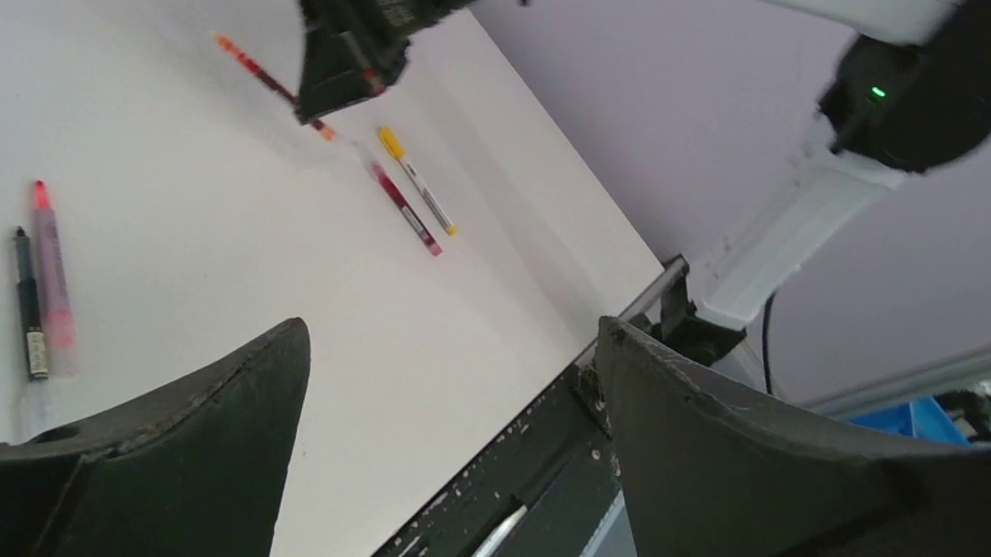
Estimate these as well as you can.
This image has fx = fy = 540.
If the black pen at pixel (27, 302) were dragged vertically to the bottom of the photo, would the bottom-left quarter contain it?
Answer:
Yes
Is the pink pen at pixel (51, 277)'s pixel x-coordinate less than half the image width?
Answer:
Yes
